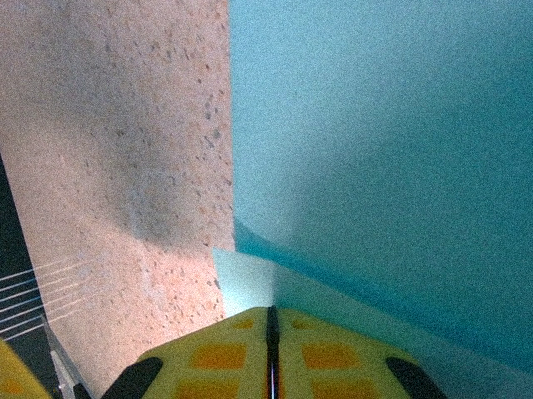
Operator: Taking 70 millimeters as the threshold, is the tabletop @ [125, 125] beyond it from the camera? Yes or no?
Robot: yes
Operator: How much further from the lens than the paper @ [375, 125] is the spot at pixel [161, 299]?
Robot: 104 millimeters more distance.
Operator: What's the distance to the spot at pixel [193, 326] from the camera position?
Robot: 153 millimeters from the camera.
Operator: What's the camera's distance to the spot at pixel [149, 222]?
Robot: About 161 millimeters from the camera.
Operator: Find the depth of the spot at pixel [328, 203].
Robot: Its depth is about 81 millimeters.
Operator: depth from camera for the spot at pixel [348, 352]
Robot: It's 67 millimeters away.
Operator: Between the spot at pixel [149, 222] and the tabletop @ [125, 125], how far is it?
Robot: They're about 48 millimeters apart.
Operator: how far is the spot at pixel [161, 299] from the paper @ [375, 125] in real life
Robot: It's about 146 millimeters.
